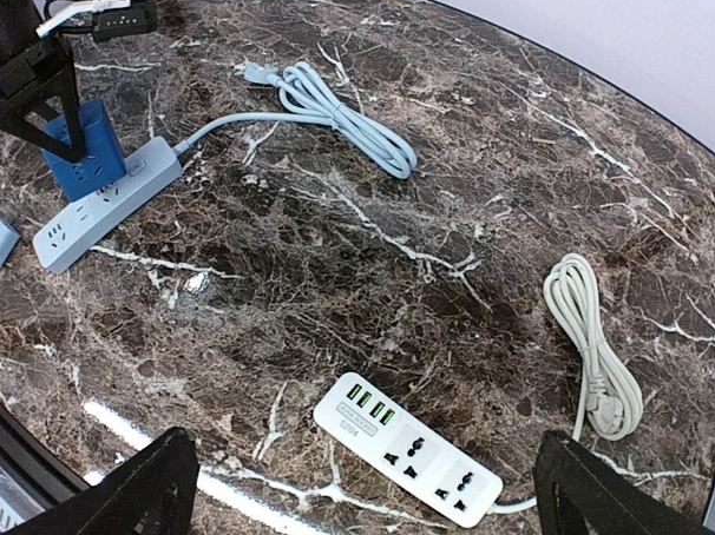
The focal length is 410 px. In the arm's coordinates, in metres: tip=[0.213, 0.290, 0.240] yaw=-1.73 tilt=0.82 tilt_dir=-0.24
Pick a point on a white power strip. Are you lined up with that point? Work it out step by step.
White power strip: pixel (355, 411)
Where the gripper would land if lowered straight down: (344, 422)
Gap right in the picture ≈ 0.009 m
Gap up in the picture ≈ 0.008 m
Picture right, in the arm's axes = (cos(yaw), sin(yaw)) = (cos(-1.73), sin(-1.73)) = (-0.159, -0.987)
Picture up, in the arm's axes = (-sin(yaw), cos(yaw)) = (0.987, -0.159)
Move = gap right · picture right + gap up · picture up = 0.009 · (-0.159, -0.987) + 0.008 · (0.987, -0.159) = (0.006, -0.010) m
New position = tip + move = (0.213, 0.290) + (0.006, -0.010) = (0.219, 0.280) m
Distance to move = √(0.006² + (-0.010)²) = 0.012 m
Lined up (within 0.02 m)? 0.012 < 0.02, so yes
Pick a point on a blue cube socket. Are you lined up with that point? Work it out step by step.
Blue cube socket: pixel (103, 166)
Where the gripper would land if lowered straight down: (344, 422)
Gap right in the picture ≈ -0.206 m
Gap up in the picture ≈ 0.184 m
Picture right, in the arm's axes = (cos(yaw), sin(yaw)) = (cos(-1.73), sin(-1.73)) = (-0.159, -0.987)
Picture up, in the arm's axes = (-sin(yaw), cos(yaw)) = (0.987, -0.159)
Move = gap right · picture right + gap up · picture up = -0.206 · (-0.159, -0.987) + 0.184 · (0.987, -0.159) = (0.214, 0.174) m
New position = tip + move = (0.213, 0.290) + (0.214, 0.174) = (0.427, 0.464) m
Distance to move = √(0.214² + 0.174²) = 0.276 m
Lined up (within 0.02 m)? 0.276 ≥ 0.02, so no
